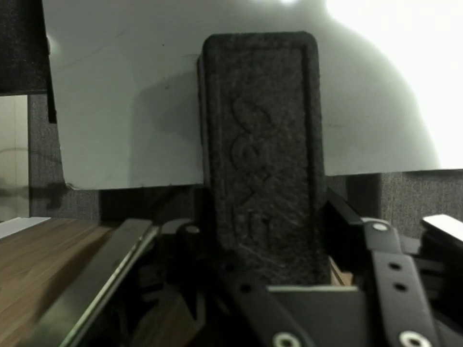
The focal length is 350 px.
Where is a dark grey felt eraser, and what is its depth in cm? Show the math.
Location: (260, 109)
Edges: (204, 162), (322, 156)
Apparent span = sqrt((322 - 204)^2 + (162 - 156)^2) = 118 px
Physical span: about 5.1 cm
Depth = focal length * physical span / apparent span = 350 * 5.1 / 118 = 15.1 cm
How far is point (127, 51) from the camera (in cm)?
20.4
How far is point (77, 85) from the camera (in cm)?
21.2
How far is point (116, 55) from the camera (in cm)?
20.6
